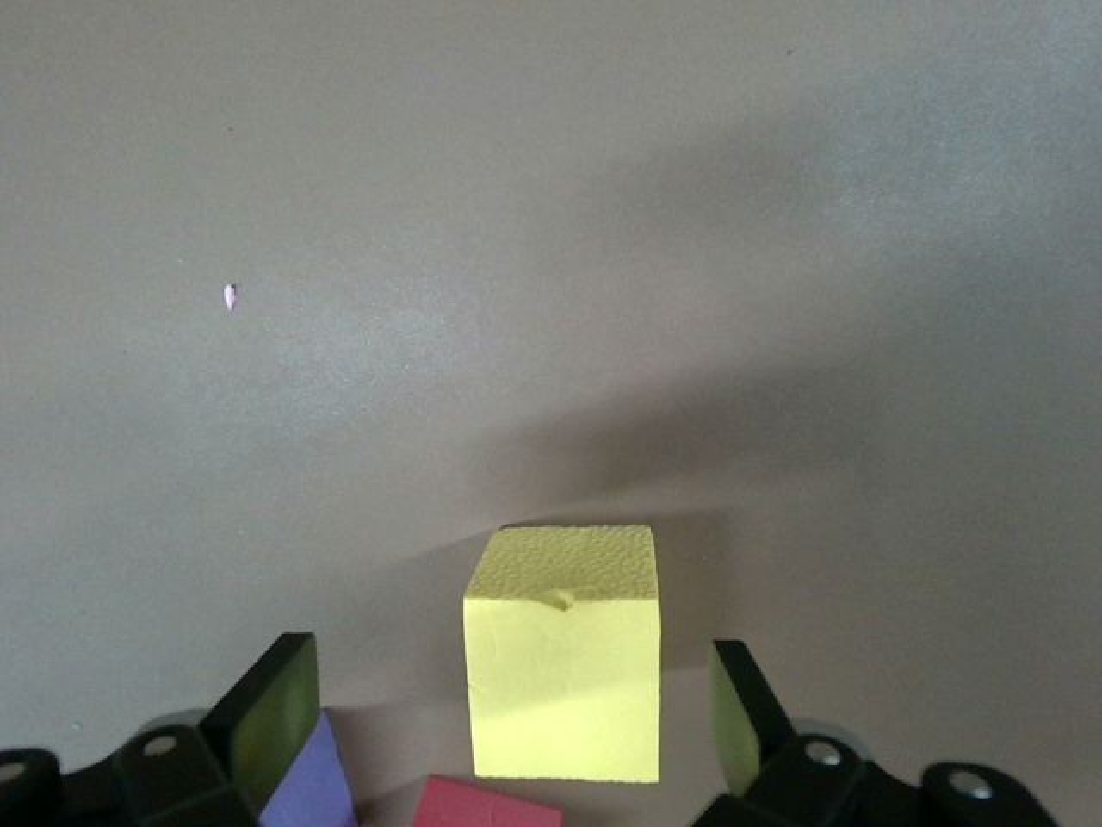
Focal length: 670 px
The estimated depth of the yellow foam cube from the camera is 20.0 centimeters.
Measured end to end, the yellow foam cube is approximately 8.2 centimeters.
The red-pink block is at a depth of 27.4 centimeters.
Measured across, the yellow foam cube comes to 5.8 centimeters.
